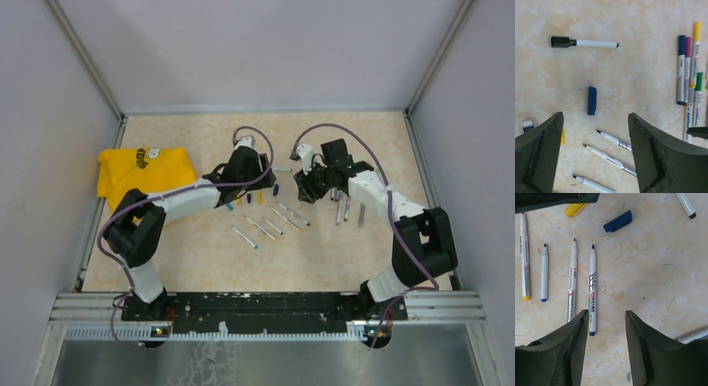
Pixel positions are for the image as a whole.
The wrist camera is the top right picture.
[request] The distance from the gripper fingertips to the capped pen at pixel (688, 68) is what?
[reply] 26.3 cm
